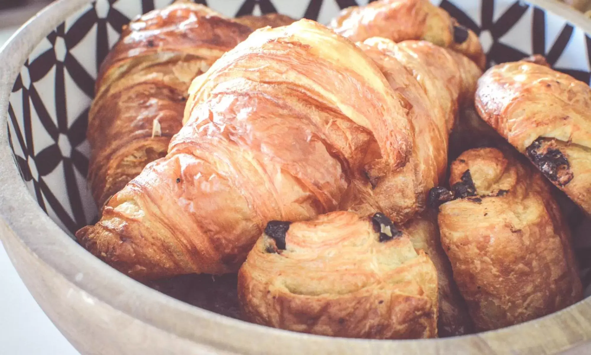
How long is the dark chocolate chunk @ (550, 161) please? (Unit: cm) A rough figure will do.
2 cm
